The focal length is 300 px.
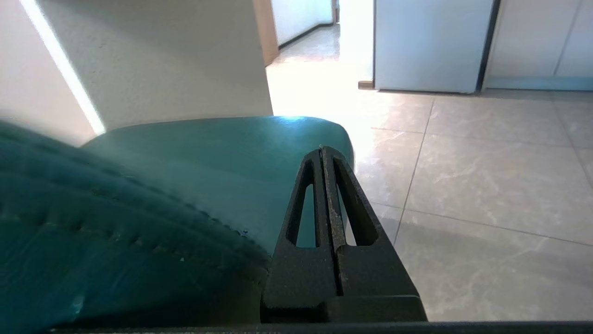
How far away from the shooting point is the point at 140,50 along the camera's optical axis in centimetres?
61.3

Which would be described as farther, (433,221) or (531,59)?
(531,59)

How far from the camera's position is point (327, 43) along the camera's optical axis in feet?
10.705

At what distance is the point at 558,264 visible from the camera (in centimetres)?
83.6

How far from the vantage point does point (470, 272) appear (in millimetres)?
853

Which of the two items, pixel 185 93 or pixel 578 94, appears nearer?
pixel 185 93

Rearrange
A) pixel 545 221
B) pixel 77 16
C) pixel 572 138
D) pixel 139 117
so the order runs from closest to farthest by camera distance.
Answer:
1. pixel 77 16
2. pixel 139 117
3. pixel 545 221
4. pixel 572 138

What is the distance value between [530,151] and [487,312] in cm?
85.7

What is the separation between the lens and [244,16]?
87.4cm

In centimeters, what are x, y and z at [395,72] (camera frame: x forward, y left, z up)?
(192.0, -62.8, 63.2)

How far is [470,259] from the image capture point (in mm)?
887

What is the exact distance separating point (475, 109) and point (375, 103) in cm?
55.1

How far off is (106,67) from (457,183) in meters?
1.188

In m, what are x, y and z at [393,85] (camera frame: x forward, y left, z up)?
(1.974, -0.633, 0.563)

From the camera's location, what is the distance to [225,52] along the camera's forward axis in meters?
0.837

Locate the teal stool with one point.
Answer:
(208, 158)

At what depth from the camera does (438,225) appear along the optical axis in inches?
39.84

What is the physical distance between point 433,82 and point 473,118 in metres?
0.412
